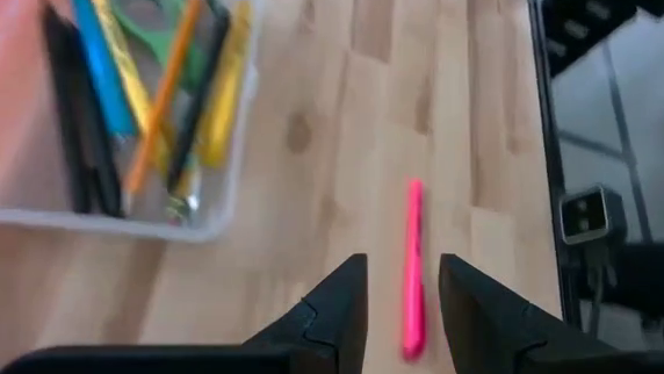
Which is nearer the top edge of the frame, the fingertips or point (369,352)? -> the fingertips
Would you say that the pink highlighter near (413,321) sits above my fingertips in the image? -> no
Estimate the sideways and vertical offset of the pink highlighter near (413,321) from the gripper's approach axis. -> right: 1.8 cm; down: 11.3 cm
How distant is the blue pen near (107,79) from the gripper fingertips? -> 24.0 cm
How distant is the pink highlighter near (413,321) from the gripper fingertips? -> 17.4 cm
